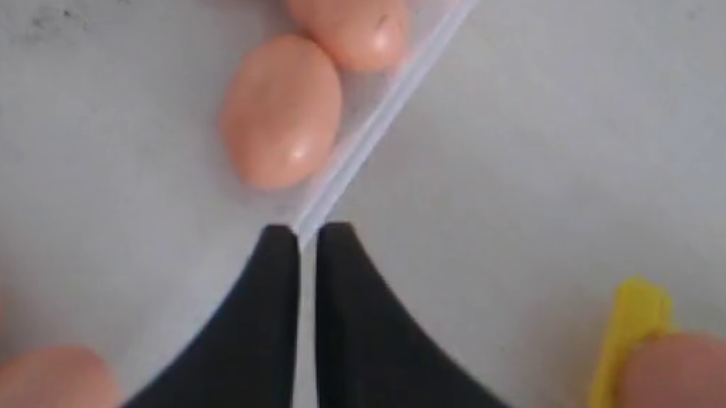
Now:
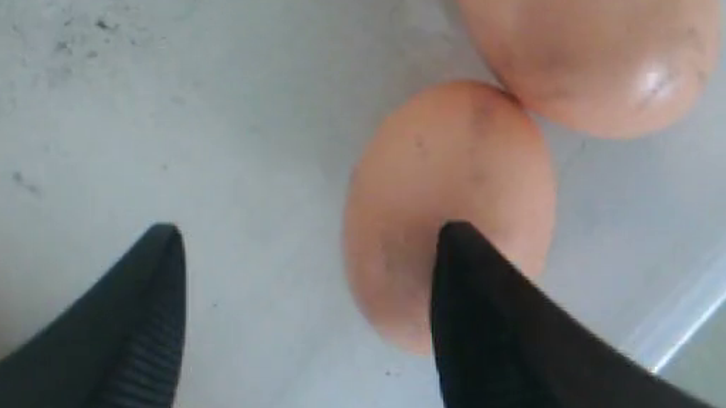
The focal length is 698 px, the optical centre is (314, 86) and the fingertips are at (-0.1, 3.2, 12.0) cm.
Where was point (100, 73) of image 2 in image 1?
[59, 42]
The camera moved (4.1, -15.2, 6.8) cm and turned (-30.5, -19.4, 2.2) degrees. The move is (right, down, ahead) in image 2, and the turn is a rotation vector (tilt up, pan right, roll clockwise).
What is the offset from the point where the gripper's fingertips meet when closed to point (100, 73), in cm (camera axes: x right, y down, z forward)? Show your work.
Same point in image 1: (59, 42)
Lens distortion: small
Without the rotation = (59, 42) rotated by (30.5, 19.4, -2.2) degrees = (278, -364)
Disparity in y = -364 - 73 = -437 px
Pixels from centre = -364 - 86 = -450 px
Depth = (focal length * move down - pixels from centre * move ahead) / disparity = (698 * (-15.2) - (-450) * 6.8) / (-437) = (-10609.6 - (-3060)) / (-437) = -7549.6 / (-437) = 17.3 cm
Right of the camera = (x - centre x) * depth / focal length = (100 - 314) * 17.3 / 698 = -5.3 cm
Down from the camera = (y - centre y) * depth / focal length = (73 - 86) * 17.3 / 698 = -0.3 cm
From the fingertips = (right, down, depth) - fingertips = (-5.3, -0.3, 17.3) - (-0.1, 3.2, 12.0) = (-5.2, -3.5, 5.3) cm
If I closed now, would that point be between the fingertips? no
